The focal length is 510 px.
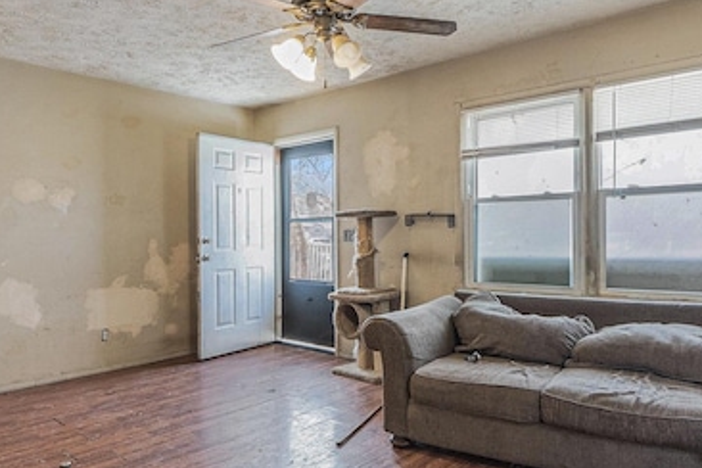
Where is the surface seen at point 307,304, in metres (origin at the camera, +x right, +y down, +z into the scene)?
(-0.45, 0.76, 5.52)

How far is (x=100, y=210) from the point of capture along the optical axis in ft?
15.6

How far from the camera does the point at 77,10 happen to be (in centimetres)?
330

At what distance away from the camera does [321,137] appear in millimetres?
5159

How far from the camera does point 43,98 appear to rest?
14.4 ft

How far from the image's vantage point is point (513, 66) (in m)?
3.82

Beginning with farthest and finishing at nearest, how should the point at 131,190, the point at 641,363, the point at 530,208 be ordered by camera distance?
the point at 131,190 → the point at 530,208 → the point at 641,363

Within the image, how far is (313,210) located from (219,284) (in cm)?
123

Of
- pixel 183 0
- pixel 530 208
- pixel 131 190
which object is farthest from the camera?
pixel 131 190

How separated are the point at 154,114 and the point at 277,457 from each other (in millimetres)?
3617

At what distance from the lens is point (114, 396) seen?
396cm

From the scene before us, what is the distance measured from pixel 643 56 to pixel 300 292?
3856 millimetres

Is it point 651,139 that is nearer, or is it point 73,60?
point 651,139

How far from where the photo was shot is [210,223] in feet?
16.5

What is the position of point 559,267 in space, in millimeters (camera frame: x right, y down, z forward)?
(1530, 248, 3637)

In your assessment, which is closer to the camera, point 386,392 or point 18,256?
point 386,392

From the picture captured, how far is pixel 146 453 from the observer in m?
2.89

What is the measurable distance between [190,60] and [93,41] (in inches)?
27.4

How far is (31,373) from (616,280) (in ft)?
15.0

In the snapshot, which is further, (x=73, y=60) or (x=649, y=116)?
(x=73, y=60)

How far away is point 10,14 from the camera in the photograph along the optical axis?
3369mm

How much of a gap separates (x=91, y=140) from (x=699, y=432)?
486 centimetres

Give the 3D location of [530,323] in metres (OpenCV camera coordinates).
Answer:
(1.08, 0.53, 2.98)
